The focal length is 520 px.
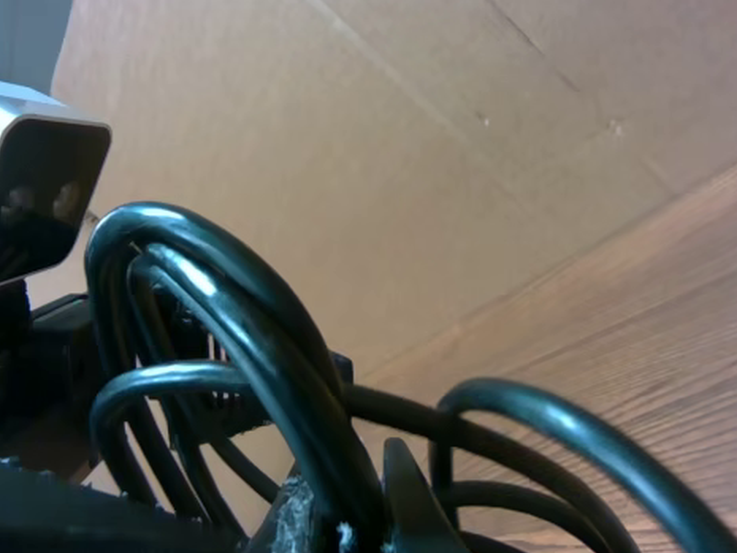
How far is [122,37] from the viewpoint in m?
0.72

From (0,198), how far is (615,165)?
618 millimetres

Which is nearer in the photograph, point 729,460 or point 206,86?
point 729,460

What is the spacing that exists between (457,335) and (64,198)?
74.4cm

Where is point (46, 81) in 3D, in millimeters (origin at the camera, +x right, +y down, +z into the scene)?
(-547, -332, 870)

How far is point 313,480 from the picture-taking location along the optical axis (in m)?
0.07

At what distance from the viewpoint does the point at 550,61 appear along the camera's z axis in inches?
21.47

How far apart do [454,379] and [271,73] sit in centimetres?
49.1

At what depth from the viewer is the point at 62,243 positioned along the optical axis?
0.460 ft

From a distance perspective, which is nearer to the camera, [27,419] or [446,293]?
[27,419]

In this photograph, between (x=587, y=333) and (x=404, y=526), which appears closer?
(x=404, y=526)

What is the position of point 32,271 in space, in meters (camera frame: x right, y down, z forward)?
(-0.088, -0.001, 0.134)

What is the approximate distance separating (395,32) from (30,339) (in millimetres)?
543

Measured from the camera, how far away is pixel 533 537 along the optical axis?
17.81 inches

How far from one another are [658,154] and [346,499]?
62.0 cm

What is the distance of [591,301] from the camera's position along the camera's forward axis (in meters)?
0.60

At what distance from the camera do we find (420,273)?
818 millimetres

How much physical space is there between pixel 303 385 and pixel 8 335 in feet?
0.38

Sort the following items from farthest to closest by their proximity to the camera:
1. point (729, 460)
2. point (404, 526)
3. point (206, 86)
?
point (206, 86), point (729, 460), point (404, 526)

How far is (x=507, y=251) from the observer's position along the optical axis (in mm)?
729

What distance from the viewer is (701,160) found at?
1.826ft

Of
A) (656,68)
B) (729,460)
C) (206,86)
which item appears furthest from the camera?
(206,86)

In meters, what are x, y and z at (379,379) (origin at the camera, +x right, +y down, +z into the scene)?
(0.022, 0.196, 0.983)
